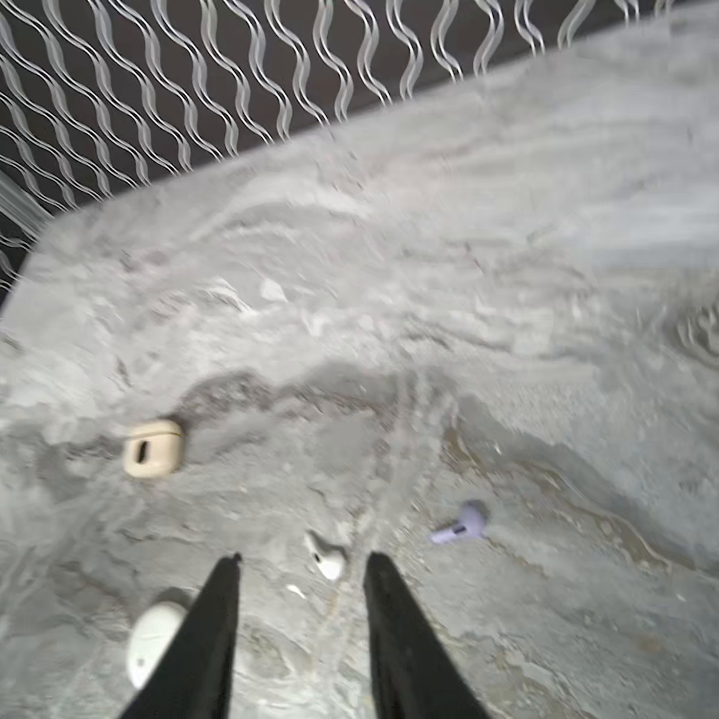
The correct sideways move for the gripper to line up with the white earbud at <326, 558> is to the right.
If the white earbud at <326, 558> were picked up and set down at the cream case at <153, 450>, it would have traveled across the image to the left.
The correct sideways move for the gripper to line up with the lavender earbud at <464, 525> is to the right.
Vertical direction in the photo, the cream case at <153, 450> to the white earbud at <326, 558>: down.
